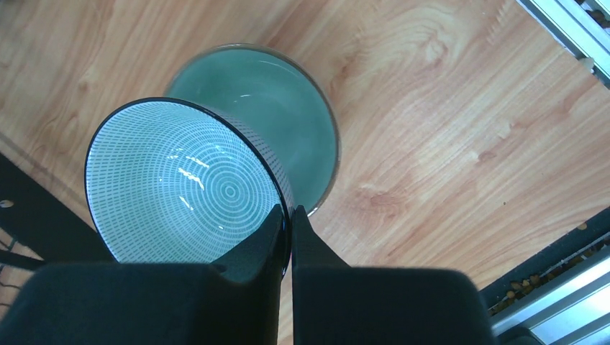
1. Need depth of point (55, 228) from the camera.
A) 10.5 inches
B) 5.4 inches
A) 10.5 inches
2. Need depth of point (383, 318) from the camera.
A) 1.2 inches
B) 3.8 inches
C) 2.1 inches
A) 1.2 inches
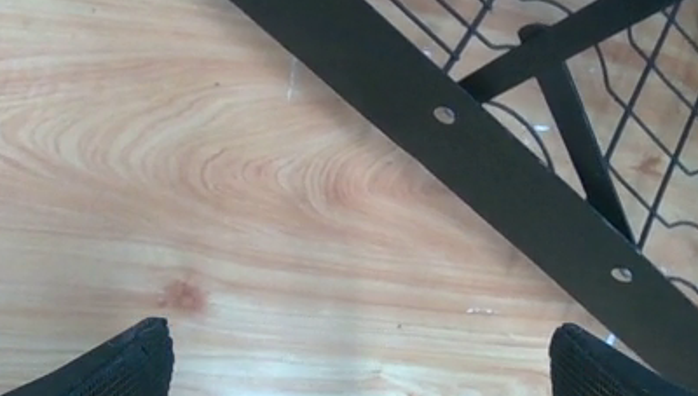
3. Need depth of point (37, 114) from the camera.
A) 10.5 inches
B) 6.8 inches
A) 10.5 inches
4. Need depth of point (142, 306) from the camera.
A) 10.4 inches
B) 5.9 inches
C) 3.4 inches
A) 10.4 inches
